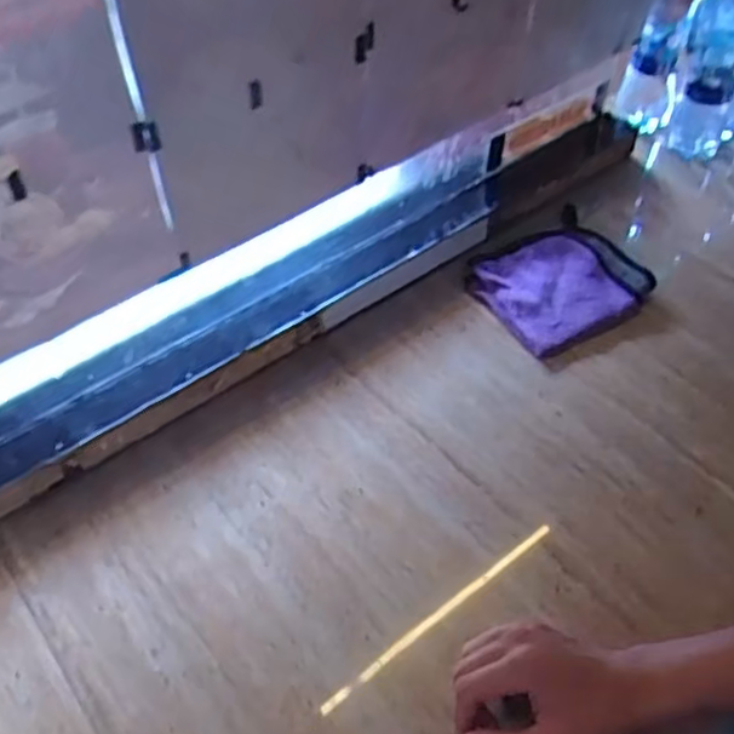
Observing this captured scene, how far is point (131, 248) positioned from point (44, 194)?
0.321 feet

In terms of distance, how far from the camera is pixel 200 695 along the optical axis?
0.59m

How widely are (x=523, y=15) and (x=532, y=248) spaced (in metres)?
0.23

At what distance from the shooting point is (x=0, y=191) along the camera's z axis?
56.0 cm

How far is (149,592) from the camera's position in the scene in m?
0.64

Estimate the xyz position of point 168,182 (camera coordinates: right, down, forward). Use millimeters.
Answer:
(-161, -150, 649)

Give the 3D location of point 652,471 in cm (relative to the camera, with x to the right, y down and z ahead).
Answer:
(25.3, 9.3, 70.7)

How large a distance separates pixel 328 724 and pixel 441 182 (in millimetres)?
563

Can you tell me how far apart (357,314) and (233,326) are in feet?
0.46

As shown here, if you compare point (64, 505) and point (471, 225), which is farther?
point (471, 225)

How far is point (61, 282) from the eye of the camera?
643 mm

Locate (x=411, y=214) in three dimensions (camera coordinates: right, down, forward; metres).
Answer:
(0.048, -0.166, 0.876)

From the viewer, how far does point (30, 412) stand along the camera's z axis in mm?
700

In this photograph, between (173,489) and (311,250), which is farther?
(311,250)

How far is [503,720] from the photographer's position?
56.0cm

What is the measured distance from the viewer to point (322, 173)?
73.6 centimetres

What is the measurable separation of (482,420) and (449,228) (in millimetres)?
238

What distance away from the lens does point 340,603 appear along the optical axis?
2.086 ft

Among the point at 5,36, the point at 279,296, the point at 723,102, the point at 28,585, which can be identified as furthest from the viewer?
the point at 723,102

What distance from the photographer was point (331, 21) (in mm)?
664

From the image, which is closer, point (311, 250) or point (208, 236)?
point (208, 236)

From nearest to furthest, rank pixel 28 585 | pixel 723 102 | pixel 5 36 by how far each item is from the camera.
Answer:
1. pixel 5 36
2. pixel 28 585
3. pixel 723 102

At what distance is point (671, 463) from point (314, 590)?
13.29 inches
